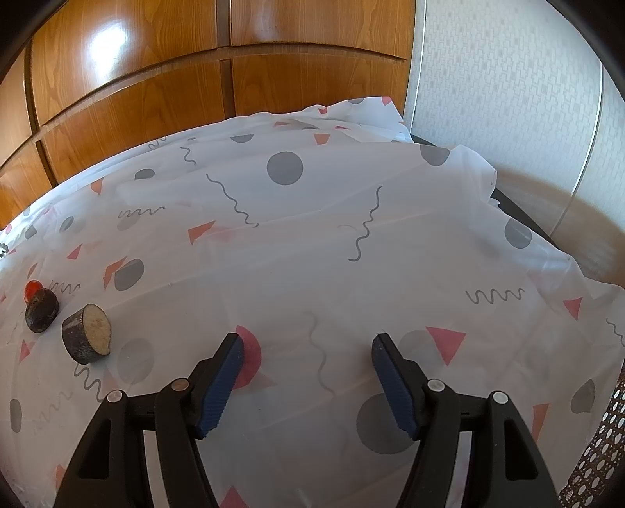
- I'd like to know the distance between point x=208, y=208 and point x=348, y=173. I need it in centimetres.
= 12.9
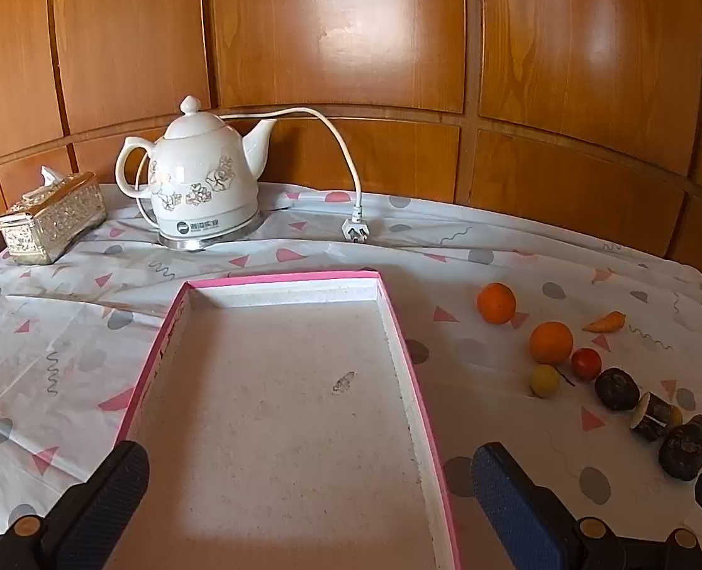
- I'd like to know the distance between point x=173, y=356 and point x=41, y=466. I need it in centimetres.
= 14.5
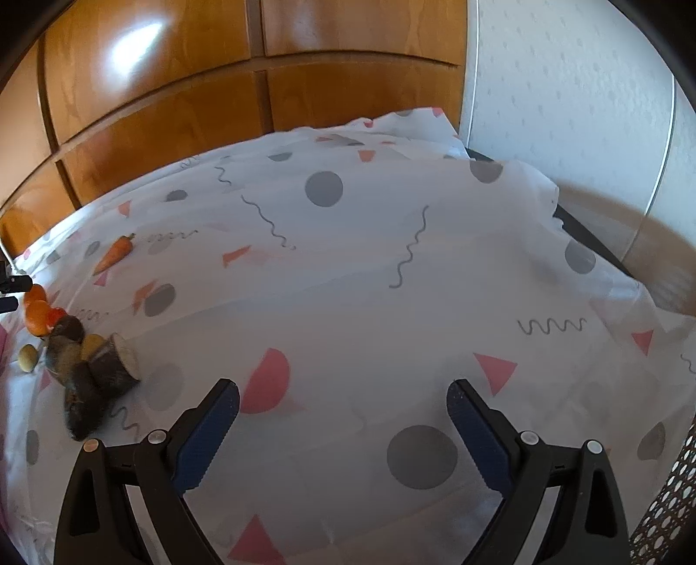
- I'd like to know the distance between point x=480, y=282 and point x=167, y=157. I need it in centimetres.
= 46.0
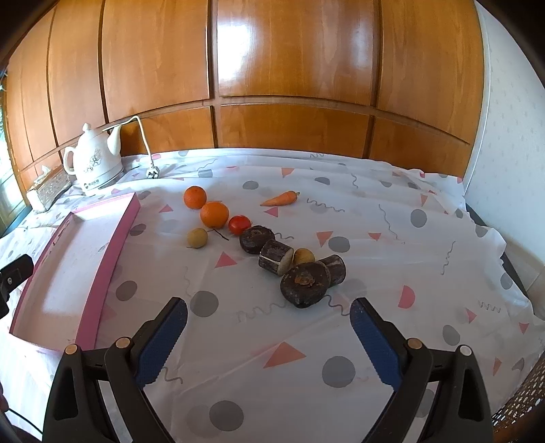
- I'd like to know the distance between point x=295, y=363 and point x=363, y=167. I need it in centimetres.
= 46.3
